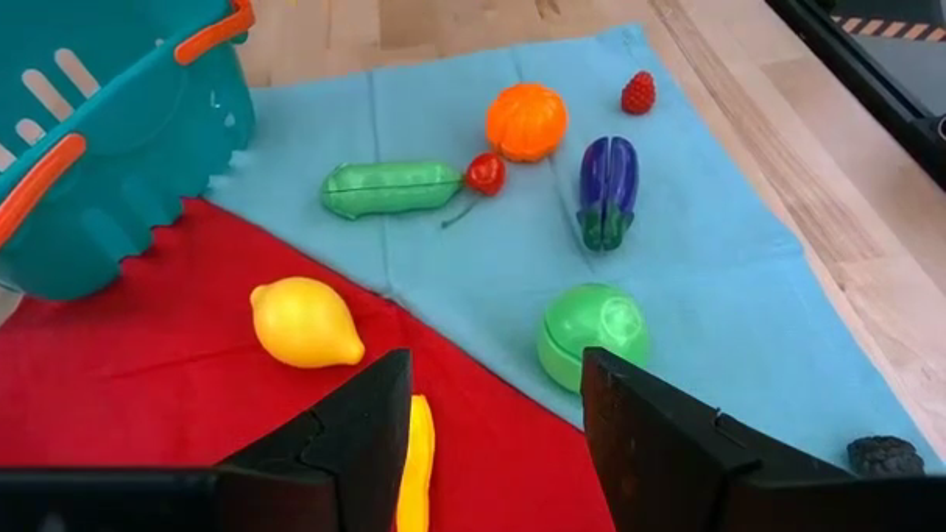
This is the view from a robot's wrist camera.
**Which has less clearance from the photo's bottom edge, the purple eggplant or the lemon?**
The lemon.

**Suppose the lemon is moved to where the purple eggplant now sits. Which way does it go in the image, left or right?**
Right.

**Are both of these false from the camera's view: 'the green pear is left of the gripper' and 'the gripper is right of the green pear'?**
Yes.

**Would shifting the green pear a little to the right in the picture bring it closer to the pea pod there?**
No.

**If the arm swaps the places of the purple eggplant and the pea pod, which way does the purple eggplant travel in the image, right or left?**
Left.

**Which of right or left would make the claim 'the lemon isn't on the gripper's ___' a lie, judging by the camera view?**
Left.

